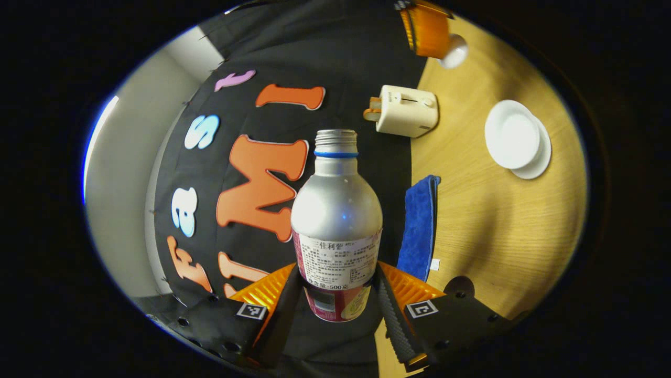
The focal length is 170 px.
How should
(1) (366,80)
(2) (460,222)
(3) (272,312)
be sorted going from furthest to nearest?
(1) (366,80), (2) (460,222), (3) (272,312)

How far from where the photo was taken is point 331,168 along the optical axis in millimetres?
95

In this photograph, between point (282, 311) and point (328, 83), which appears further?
point (328, 83)

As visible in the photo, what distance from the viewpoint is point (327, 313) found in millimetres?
110

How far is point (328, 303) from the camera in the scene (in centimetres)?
10.4

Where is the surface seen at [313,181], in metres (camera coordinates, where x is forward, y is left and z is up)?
(0.099, 0.012, 0.007)

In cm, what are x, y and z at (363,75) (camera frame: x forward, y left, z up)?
(47.5, -10.8, 49.7)

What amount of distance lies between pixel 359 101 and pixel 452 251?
1.936 ft

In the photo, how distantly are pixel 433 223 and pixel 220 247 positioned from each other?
0.686 meters

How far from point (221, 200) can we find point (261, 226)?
19.7 cm

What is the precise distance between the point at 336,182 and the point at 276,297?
0.297 feet

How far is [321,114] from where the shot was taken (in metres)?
0.552

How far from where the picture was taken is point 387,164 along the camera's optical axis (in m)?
0.554

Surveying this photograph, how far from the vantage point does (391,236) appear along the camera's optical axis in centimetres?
49.9

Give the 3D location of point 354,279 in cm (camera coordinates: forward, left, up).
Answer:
(9.9, -1.3, -6.7)

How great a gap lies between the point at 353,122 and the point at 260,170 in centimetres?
37.6

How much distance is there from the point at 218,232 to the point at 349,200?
0.631 m

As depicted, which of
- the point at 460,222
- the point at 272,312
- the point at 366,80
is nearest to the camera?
the point at 272,312

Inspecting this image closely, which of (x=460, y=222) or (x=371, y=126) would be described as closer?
(x=460, y=222)

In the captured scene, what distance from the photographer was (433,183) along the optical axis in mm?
336

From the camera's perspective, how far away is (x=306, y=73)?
0.498m

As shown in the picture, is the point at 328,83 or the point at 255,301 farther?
the point at 328,83

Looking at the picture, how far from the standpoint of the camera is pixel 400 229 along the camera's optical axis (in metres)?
0.503
